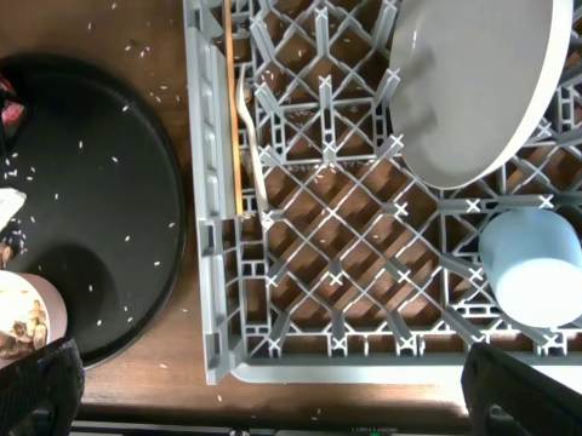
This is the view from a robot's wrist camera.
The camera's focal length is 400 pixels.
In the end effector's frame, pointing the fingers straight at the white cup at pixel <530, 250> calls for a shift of 19.6 cm to the right and 7.2 cm down.
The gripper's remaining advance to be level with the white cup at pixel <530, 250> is 18.5 cm.
